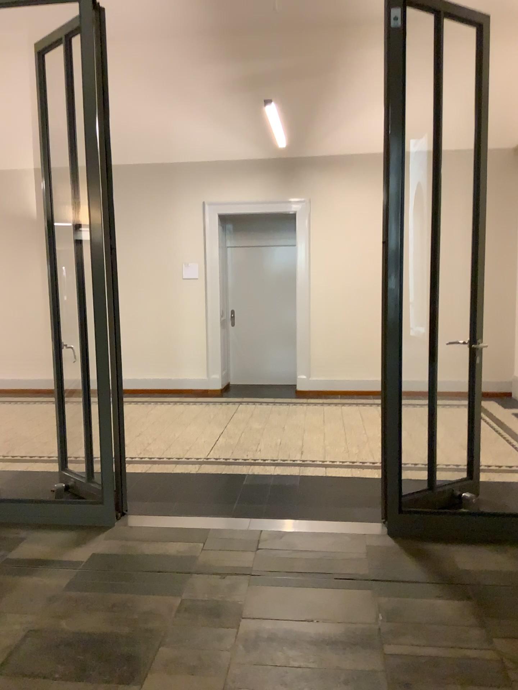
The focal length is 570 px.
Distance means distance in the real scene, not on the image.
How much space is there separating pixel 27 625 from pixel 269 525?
1429mm

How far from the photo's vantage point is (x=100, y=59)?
3.23 meters

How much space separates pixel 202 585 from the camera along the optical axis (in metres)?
2.79

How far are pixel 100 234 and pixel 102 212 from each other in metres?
0.13

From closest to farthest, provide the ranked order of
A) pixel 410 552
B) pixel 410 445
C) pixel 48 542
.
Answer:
pixel 410 552 < pixel 48 542 < pixel 410 445

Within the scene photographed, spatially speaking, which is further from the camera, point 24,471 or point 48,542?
point 24,471

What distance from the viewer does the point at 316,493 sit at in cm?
396

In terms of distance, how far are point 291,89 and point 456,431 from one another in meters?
3.13

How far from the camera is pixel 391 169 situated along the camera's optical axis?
10.0 feet

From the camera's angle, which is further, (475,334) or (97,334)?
(475,334)

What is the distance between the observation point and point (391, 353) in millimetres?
3256

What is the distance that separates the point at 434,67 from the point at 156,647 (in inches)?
130

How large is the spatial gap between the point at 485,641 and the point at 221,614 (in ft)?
3.62

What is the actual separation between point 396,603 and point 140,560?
1.33m

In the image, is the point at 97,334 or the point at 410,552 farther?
the point at 97,334

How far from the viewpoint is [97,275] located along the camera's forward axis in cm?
344

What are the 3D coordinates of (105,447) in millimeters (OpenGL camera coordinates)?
(-923, -666, -3465)

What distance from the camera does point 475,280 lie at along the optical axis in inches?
144

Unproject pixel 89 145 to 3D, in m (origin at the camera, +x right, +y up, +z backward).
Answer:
(-0.98, 1.11, -3.32)

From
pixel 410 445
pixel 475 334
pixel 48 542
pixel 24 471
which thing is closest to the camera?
pixel 48 542

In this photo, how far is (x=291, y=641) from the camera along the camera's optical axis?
2348 mm

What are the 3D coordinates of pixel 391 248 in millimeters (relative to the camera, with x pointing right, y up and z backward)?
(728, 489, -3131)

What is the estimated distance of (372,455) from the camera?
475 centimetres
